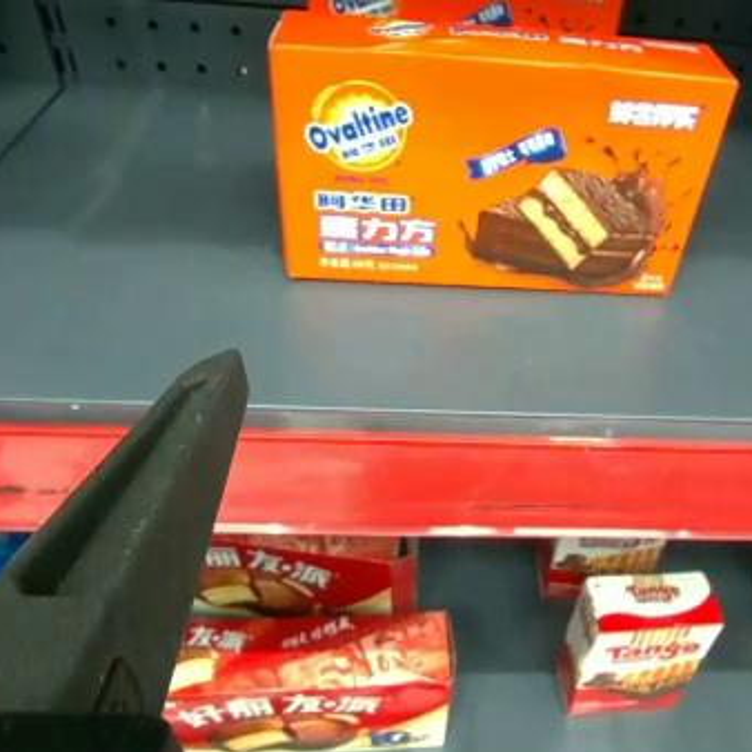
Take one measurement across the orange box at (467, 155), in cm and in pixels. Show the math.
True size ~ 17.3 cm
Endpoints: (278, 144), (708, 169)
Size in pixels = sqrt((708 - 278)**2 + (169 - 144)**2) = 431 px
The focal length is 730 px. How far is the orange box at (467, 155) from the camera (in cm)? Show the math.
Depth = focal length * true size / size in pixels = 730 * 17.3 / 431 = 29.3 cm
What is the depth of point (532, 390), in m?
0.285
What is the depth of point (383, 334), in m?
0.305
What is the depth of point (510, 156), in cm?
29.1
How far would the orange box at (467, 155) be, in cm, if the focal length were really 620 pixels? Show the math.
Depth = focal length * true size / size in pixels = 620 * 17.3 / 431 = 24.9 cm
